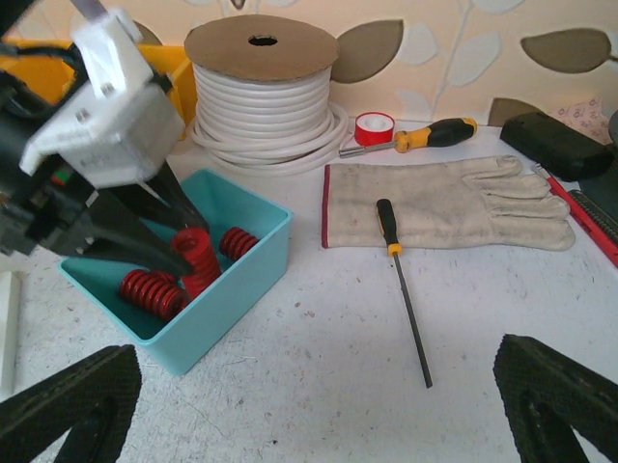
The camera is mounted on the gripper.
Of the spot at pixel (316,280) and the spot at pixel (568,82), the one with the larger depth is the spot at pixel (568,82).
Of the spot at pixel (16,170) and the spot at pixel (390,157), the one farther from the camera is the spot at pixel (390,157).
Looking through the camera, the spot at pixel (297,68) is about 38.6cm away.
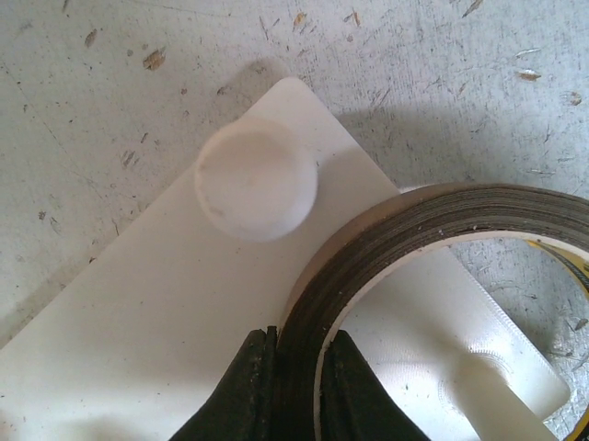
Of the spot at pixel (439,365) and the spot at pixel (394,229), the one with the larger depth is the spot at pixel (439,365).
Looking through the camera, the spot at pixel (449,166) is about 10.8cm away.
